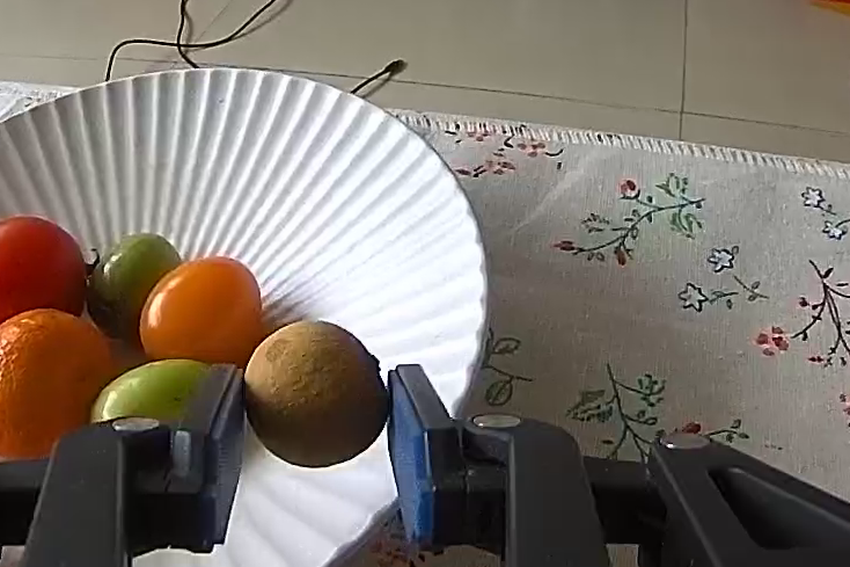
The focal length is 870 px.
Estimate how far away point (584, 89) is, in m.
0.865
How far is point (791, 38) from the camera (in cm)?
87.7
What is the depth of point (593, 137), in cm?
29.2
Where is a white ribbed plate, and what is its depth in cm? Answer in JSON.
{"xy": [298, 179], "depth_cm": 26.3}
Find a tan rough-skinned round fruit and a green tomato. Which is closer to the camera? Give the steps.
Tan rough-skinned round fruit: pixel (317, 404), depth: about 13.1 cm
Green tomato: pixel (156, 389), depth: about 20.1 cm
Compare the depths: 13.1 < 20.1
Closer to the camera: tan rough-skinned round fruit
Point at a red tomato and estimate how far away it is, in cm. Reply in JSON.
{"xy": [28, 263], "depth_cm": 23.3}
